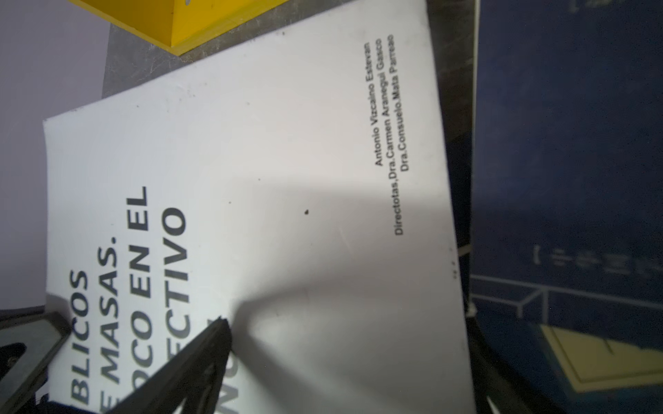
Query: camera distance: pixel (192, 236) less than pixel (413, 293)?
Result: No.
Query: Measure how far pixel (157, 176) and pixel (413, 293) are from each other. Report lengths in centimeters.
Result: 12.2 centimetres.
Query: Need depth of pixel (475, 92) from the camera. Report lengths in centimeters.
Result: 6.8 centimetres.
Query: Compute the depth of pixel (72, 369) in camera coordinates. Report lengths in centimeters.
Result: 13.0 centimetres.
